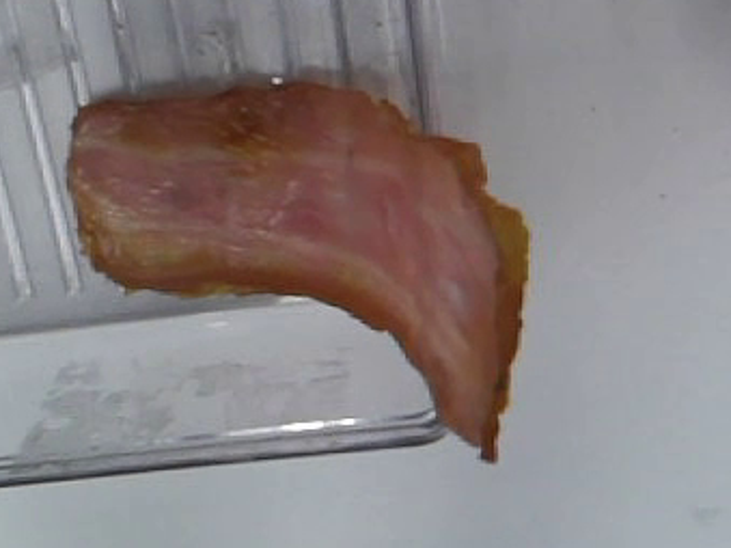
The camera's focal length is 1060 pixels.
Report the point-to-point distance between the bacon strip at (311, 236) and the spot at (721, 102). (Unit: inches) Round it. 3 in
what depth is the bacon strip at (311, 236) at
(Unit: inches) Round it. 9 in
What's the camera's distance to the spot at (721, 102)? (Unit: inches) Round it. 8 in
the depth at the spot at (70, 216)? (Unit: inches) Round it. 9 in
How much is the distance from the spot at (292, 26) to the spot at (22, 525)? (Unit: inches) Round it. 5 in
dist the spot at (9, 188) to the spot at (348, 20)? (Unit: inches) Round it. 3 in
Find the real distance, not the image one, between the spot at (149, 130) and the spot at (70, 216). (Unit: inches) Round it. 1 in
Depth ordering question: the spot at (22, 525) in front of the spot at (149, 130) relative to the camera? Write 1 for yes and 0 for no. 0
